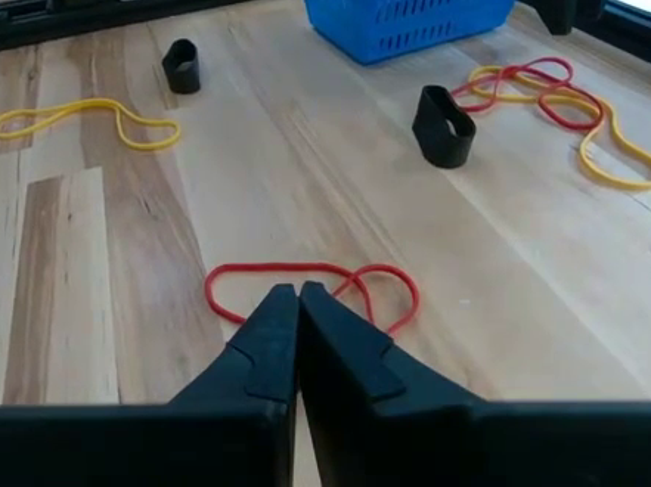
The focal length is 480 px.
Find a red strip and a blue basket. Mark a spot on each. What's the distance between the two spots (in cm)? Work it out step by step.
Red strip: pixel (267, 266), depth ≈ 21.8 cm
Blue basket: pixel (391, 5), depth ≈ 31.7 cm
Difference across the image ≈ 18.4 cm
Depth difference = 31.7 - 21.8 = 9.9 cm
Distance = sqrt(difference across the image^2 + depth difference^2) = sqrt(18.4^2 + 9.9^2) = 20.9 cm
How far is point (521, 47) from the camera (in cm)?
34.4
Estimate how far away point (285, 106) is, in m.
0.318
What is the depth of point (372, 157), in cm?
27.1
